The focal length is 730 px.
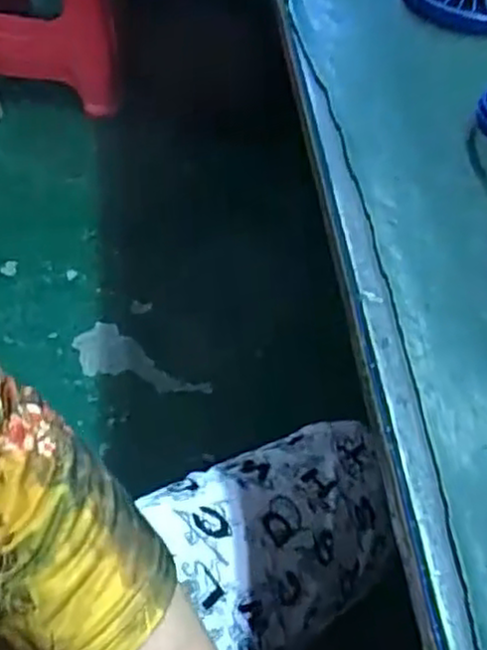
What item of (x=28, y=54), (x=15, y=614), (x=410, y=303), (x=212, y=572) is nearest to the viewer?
(x=15, y=614)

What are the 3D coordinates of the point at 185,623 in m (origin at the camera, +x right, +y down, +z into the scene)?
(-0.025, 0.128, 0.308)

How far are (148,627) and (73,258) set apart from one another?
3.358 feet

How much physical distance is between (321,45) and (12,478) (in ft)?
1.001

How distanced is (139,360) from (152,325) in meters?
0.073

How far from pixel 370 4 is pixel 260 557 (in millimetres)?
364

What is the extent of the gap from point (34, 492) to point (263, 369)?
87.5 centimetres

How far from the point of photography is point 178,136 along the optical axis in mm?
1423

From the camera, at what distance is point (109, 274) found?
1.256 metres

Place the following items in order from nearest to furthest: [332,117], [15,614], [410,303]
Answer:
1. [15,614]
2. [410,303]
3. [332,117]

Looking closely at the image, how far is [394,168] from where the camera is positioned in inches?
14.87

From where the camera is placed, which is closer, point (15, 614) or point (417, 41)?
point (15, 614)

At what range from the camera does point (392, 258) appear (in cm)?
34.2

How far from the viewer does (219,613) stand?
43.8 centimetres

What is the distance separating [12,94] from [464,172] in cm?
124.4

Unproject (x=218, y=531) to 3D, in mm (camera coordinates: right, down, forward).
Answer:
(-16, 133, 464)

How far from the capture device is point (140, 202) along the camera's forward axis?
1343mm

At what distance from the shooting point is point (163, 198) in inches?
53.22

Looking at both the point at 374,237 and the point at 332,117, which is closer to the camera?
the point at 374,237

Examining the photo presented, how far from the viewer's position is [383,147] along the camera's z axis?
0.389m

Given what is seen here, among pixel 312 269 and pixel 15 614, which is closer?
pixel 15 614

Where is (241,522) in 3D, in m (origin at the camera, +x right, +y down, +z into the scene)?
(-0.002, 0.129, 0.474)

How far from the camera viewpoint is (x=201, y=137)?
1.427 metres
